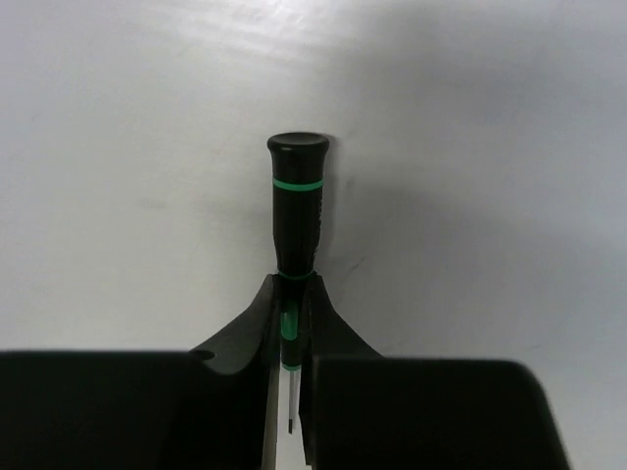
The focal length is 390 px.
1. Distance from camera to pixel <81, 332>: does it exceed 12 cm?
yes
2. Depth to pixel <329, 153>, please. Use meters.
about 0.130 m
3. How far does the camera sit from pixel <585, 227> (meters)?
about 0.132 m
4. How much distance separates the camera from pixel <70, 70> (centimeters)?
about 12.7 cm
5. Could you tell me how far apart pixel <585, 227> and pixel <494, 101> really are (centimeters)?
about 5.6 cm
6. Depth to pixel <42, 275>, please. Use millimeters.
about 168 mm
